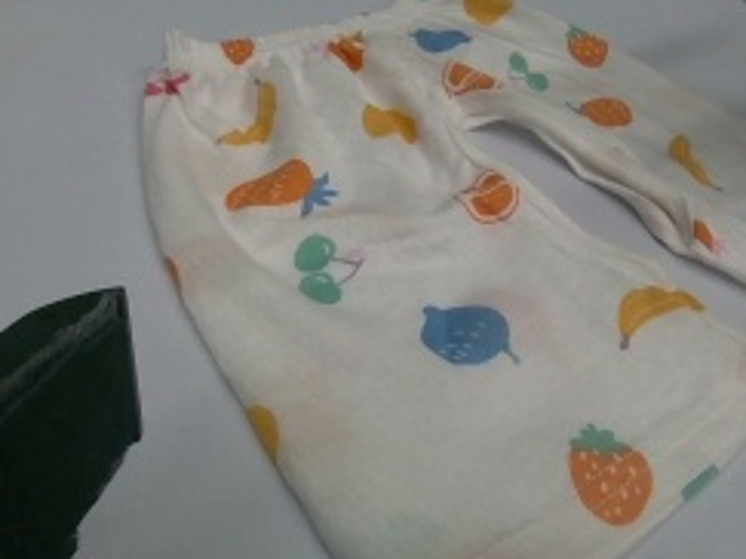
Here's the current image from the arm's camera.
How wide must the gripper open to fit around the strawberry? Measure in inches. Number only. 1.0
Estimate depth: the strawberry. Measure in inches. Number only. 7.2
